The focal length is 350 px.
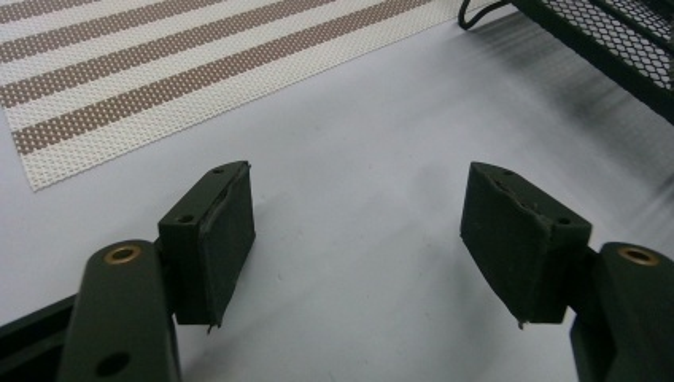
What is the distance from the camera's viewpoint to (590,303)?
65 millimetres

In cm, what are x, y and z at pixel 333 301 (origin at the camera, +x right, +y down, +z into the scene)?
(-0.1, 3.3, 10.3)

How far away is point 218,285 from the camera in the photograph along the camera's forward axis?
74 mm

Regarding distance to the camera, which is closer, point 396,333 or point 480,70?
point 396,333

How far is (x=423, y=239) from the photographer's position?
0.115 m

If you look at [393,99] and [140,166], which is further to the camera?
[393,99]

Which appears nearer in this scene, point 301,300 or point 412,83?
point 301,300

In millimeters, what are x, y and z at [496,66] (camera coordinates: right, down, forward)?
(74, -58, 160)

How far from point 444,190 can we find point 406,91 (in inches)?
1.87

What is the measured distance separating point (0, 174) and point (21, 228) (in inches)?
0.86

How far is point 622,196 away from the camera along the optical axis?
13.2cm

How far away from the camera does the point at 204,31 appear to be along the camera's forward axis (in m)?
0.148

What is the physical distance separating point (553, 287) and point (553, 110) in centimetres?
10.8

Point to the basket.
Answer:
(612,43)

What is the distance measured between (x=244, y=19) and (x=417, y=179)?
4.15 inches

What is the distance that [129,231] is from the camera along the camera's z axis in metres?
0.105

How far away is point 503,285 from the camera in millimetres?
84

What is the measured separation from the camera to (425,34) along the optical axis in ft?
0.539
